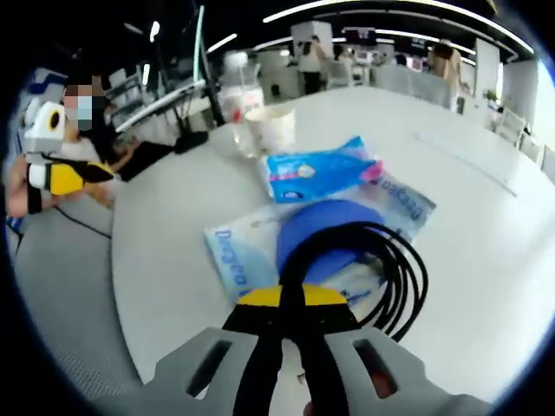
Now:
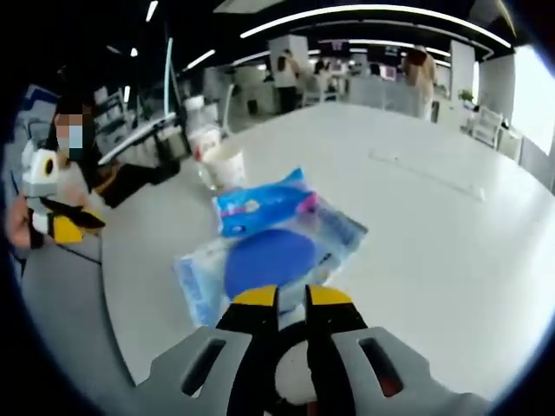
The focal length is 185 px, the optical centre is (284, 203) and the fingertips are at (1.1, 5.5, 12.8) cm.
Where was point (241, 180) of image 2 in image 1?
[290, 146]
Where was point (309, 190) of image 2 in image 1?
[372, 159]
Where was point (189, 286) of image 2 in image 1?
[226, 261]
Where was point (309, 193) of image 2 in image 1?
[372, 162]
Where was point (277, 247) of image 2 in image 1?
[342, 219]
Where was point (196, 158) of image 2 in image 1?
[234, 120]
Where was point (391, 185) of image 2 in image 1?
[440, 167]
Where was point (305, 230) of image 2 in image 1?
[369, 202]
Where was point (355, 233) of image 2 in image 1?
[424, 208]
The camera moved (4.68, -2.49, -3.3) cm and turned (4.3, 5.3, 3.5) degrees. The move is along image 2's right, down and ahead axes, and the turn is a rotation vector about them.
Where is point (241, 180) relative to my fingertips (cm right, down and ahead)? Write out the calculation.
Same point in image 1: (290, 146)
Lens distortion: small
With the camera's turn undone = (290, 146) rotated by (-4.3, -5.3, -3.5) degrees = (270, 161)
Shift in x = 270 − 241 = 29 px
Pixels from centre = 270 − 284 = -14 px
Depth = (focal length × move right − pixels from centre × move ahead) ÷ shift = (185 × 4.68 − (-14) × (-3.3)) ÷ 29 = (865.8 − 46.2) ÷ 29 = 819.6 ÷ 29 = 28.3 cm
Right of the camera ≈ -6.8 cm
Down from the camera ≈ -3.6 cm
Offset = (right, down, depth) − fingertips = (-6.8, -3.6, 28.3) − (1.1, 5.5, 12.8) = (-7.9, -9.1, 15.5) cm
Between the fingers? no
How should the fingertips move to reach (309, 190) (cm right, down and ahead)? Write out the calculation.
Same point in image 1: (372, 159)
Lens distortion: too large to triangulate
Estimated depth ≈ 24.0 cm
Right of the camera = (x − centre x) × depth ÷ focal length = (309 − 284) × 24.0 ÷ 185 = 3.2 cm
Down from the camera = (y − centre y) × depth ÷ focal length = (190 − 203) × 24.0 ÷ 185 = -1.7 cm
Offset = (right, down, depth) − fingertips = (3.2, -1.7, 24.0) − (1.1, 5.5, 12.8) = (2.1, -7.2, 11.2) cm
Between the fingers? no
